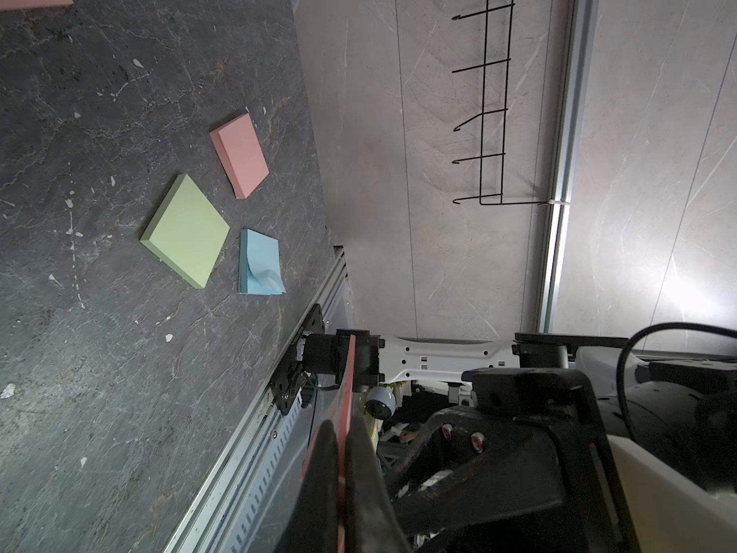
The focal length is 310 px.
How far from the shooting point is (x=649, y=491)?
108mm

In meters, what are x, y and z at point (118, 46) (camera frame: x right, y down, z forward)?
(-0.199, -0.171, 0.222)

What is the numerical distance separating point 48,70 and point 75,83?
16 mm

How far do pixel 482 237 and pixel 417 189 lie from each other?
7.10 inches

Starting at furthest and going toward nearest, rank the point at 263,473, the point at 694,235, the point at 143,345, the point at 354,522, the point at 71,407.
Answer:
the point at 694,235
the point at 263,473
the point at 143,345
the point at 71,407
the point at 354,522

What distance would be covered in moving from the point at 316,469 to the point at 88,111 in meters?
0.275

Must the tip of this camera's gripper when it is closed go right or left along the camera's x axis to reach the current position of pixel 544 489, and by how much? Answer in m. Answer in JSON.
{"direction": "right", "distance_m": 0.062}

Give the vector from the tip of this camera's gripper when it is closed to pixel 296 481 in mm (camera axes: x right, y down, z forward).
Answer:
(-113, 274, 425)

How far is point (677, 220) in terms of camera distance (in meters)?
0.633

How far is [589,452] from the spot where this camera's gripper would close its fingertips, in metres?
0.080

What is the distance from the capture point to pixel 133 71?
0.773 ft

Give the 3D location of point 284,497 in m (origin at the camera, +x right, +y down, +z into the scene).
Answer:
(-0.131, 0.319, 0.482)

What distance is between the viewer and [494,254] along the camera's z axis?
73.4 cm

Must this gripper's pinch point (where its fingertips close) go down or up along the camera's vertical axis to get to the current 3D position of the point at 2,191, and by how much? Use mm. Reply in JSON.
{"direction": "up", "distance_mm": 93}

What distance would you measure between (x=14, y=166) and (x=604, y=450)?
0.312 metres

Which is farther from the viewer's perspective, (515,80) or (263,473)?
(515,80)

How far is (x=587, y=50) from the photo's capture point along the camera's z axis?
0.518 meters

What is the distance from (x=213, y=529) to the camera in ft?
1.086

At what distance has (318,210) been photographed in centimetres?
64.5

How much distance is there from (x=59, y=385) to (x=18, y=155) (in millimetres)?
136

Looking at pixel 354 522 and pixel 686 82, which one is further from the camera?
pixel 686 82

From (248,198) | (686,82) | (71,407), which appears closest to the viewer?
(71,407)

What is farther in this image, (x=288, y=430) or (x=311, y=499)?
(x=288, y=430)

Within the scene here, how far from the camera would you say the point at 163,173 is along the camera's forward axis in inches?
10.45

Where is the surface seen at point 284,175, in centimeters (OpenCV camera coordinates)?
(-13.9, -15.7, 49.5)

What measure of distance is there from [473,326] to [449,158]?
40.7cm

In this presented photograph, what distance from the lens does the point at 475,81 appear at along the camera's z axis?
58.4cm
